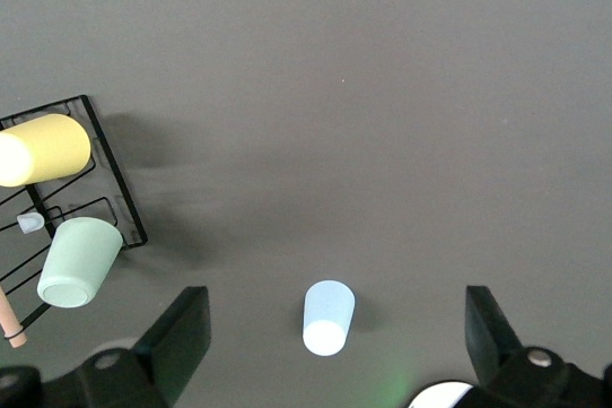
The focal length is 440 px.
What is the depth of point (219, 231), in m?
0.638
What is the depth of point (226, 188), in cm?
61.8
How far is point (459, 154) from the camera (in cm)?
59.7
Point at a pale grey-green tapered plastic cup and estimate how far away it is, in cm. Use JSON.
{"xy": [87, 242], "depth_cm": 51.8}
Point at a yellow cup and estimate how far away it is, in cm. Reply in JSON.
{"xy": [44, 148], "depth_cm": 46.5}
